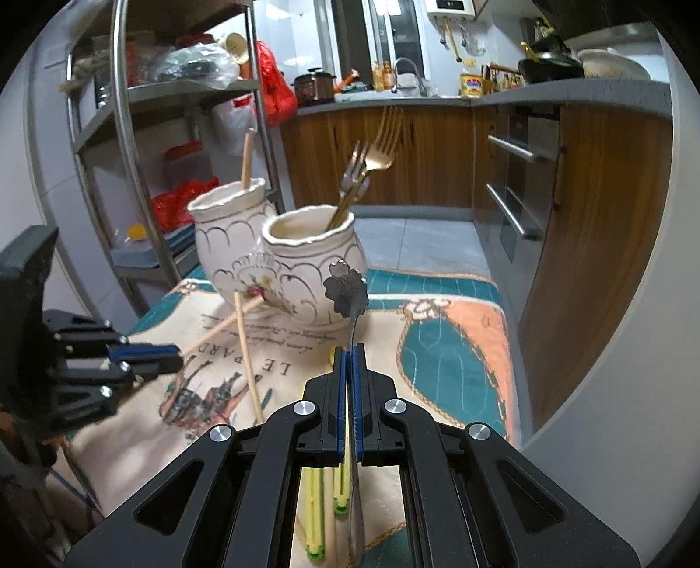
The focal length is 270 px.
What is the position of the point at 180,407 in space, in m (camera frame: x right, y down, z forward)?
(-0.150, 0.104, 0.186)

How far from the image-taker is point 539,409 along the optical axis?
0.468 meters

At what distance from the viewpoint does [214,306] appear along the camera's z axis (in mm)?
301

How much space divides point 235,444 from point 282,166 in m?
1.840

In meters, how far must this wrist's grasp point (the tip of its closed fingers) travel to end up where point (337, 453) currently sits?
0.065

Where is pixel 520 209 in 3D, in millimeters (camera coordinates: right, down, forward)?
(522, -248, 685)

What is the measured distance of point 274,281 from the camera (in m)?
0.221

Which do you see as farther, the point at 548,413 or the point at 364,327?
the point at 548,413

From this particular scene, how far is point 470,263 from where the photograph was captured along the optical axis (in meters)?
1.229

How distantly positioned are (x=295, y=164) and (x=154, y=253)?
4.486 feet

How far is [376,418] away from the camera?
76mm

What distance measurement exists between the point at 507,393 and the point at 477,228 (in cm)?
149.2

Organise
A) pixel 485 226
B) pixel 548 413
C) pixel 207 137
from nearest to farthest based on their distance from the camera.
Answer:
1. pixel 548 413
2. pixel 207 137
3. pixel 485 226

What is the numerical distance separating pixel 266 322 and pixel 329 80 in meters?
1.807

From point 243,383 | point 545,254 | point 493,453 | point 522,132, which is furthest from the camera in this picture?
point 522,132

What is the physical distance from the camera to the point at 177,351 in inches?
6.79

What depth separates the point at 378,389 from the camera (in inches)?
3.57

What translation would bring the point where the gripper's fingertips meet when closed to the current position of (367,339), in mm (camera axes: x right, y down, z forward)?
(13, 9, 111)

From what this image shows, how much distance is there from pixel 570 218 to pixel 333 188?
1506mm

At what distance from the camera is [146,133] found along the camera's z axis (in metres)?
0.623

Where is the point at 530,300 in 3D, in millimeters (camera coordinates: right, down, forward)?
(490, 30, 623)

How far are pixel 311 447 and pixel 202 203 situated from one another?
260 mm

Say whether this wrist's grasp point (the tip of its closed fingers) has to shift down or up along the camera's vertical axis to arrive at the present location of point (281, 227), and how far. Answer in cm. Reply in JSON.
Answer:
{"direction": "up", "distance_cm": 9.4}

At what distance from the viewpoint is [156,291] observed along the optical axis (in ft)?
2.592

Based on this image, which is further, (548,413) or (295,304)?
(548,413)

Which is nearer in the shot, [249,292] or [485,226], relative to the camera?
[249,292]

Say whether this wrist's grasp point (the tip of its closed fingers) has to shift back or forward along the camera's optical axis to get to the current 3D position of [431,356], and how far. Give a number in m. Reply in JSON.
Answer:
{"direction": "forward", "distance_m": 0.085}
